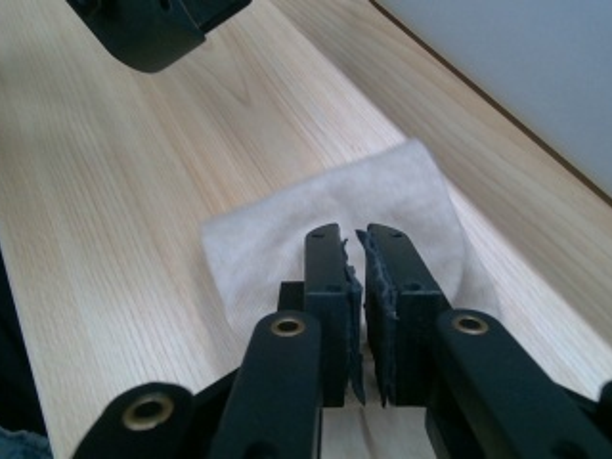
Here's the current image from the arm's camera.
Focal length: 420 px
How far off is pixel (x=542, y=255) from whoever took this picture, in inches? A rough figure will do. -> 6
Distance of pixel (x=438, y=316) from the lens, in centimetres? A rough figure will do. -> 6
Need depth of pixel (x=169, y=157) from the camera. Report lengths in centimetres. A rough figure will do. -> 19
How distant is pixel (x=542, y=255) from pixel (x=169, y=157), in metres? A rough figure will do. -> 0.16
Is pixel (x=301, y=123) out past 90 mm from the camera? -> Yes.
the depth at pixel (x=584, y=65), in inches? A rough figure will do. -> 5
